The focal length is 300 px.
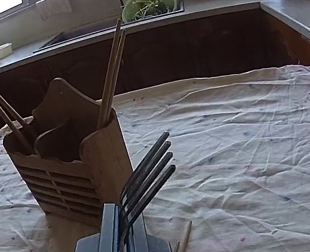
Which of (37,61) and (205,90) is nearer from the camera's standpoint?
(205,90)

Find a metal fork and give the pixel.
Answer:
[141,178]

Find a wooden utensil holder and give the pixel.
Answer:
[74, 176]

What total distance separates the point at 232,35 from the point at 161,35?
1.057 feet

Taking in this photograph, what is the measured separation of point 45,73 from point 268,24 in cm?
109.2

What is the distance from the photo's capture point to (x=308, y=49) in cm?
75.0

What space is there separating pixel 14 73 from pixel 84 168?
1350mm

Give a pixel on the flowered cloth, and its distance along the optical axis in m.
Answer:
(280, 190), 0.343 m

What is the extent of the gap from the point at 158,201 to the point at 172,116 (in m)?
0.226

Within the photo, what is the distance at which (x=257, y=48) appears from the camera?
49.84 inches

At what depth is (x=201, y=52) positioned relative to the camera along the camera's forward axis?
4.306 feet

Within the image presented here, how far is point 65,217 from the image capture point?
392 millimetres

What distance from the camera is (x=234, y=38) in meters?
1.257

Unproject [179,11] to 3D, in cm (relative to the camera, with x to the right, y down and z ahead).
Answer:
(12.3, -52.4, 128.5)

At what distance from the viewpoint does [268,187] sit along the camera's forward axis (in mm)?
354

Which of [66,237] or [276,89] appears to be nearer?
[66,237]

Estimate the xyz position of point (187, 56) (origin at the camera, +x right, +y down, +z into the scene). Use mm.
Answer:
(152, -320, 1328)

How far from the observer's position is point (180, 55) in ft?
4.367

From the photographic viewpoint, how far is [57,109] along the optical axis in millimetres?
361

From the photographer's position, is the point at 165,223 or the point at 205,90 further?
the point at 205,90
